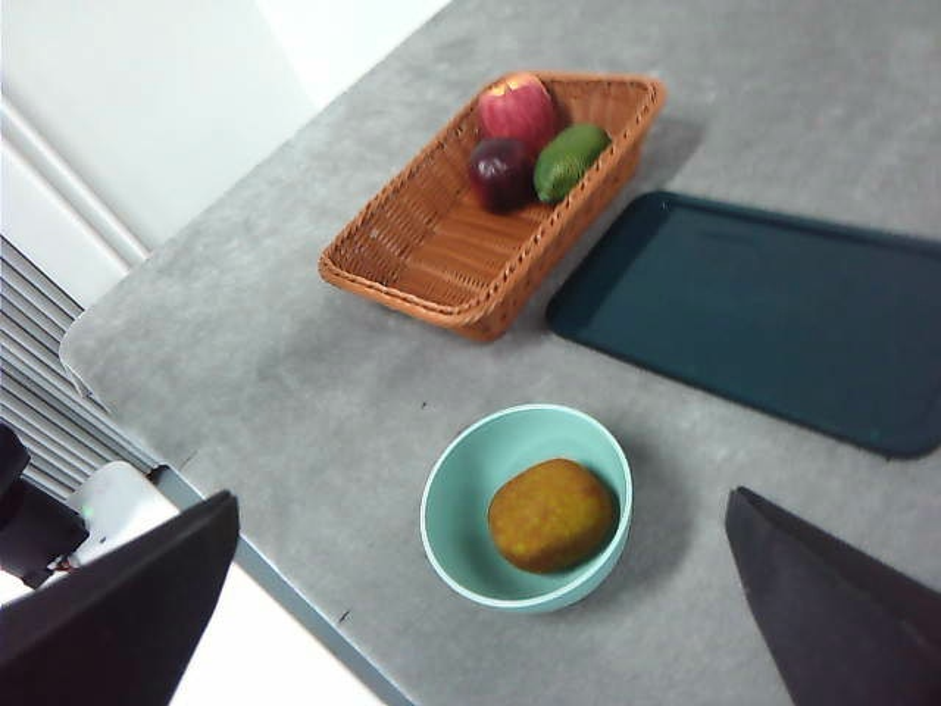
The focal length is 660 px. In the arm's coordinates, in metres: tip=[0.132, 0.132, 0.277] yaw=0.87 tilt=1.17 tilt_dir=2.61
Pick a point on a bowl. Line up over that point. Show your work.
Bowl: at (455, 543)
Spot straight below the gripper: below the image
Gap right in the image: about -0.105 m
Gap up in the image: about 0.122 m
Image right, in the arm's axes = (cos(yaw), sin(yaw)) = (cos(0.87), sin(0.87)) = (0.645, 0.764)
Image up, in the arm's axes = (-sin(yaw), cos(yaw)) = (-0.764, 0.645)
Move = gap right * image right + gap up * image up = -0.105 * (0.645, 0.764) + 0.122 * (-0.764, 0.645) = (-0.161, -0.002) m
New position = tip + move = (0.132, 0.132) + (-0.161, -0.002) = (-0.029, 0.130) m
Distance to move = sqrt((-0.161)^2 + (-0.002)^2) = 0.161 m
Lined up to begin with (within 0.02 m)? 0.161 >= 0.02, so no
